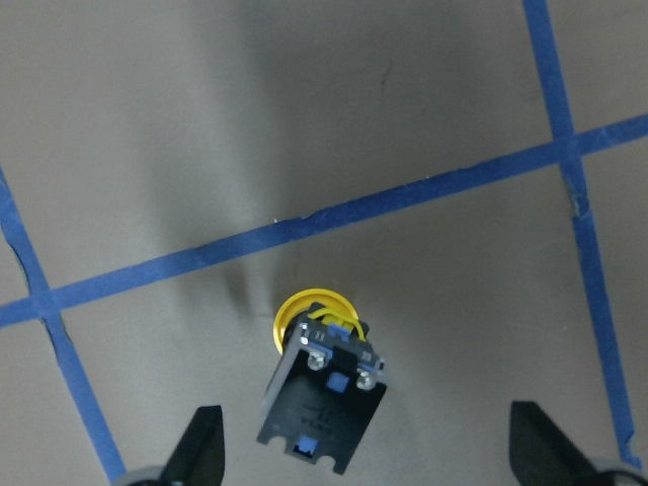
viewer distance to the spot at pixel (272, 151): 201 millimetres.
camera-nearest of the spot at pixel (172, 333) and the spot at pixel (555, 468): The spot at pixel (555, 468).
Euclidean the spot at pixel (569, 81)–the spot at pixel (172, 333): 207 millimetres.
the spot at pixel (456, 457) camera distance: 228 millimetres.
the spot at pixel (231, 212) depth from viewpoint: 204 millimetres.
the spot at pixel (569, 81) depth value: 202 millimetres.
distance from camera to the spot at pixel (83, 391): 215 millimetres.
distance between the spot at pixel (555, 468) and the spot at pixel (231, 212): 149 millimetres.
